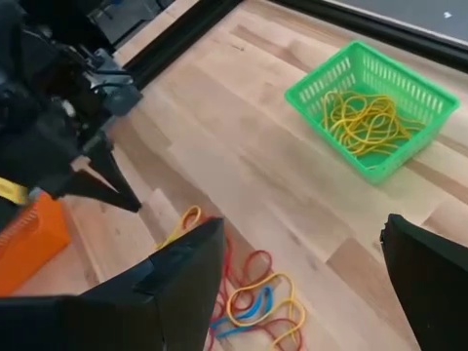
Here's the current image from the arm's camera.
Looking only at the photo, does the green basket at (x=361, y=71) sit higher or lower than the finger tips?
Higher
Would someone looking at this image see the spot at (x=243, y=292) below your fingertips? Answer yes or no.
Yes
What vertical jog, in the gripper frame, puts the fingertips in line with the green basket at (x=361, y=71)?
Up 3.9cm
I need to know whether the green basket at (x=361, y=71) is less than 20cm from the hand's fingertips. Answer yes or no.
No
